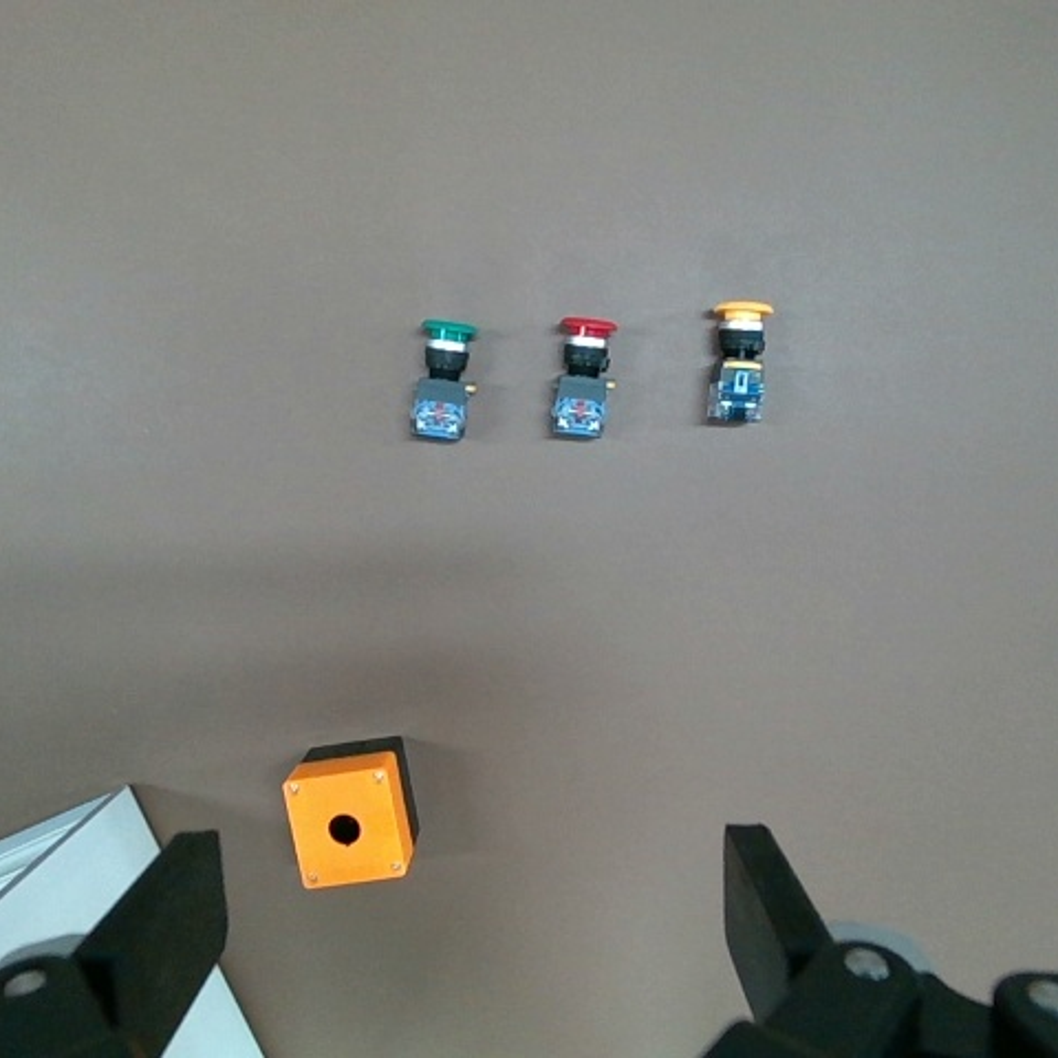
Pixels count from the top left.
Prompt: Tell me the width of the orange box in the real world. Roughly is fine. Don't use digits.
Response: Three inches.

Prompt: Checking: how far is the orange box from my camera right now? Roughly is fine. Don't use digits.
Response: Twenty-three inches.

